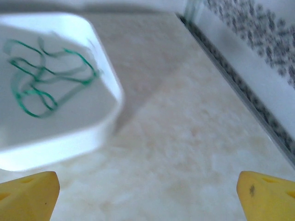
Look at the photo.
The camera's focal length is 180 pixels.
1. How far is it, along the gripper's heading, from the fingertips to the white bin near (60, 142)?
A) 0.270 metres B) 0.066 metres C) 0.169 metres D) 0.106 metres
B
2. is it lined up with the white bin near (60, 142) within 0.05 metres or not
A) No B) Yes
A
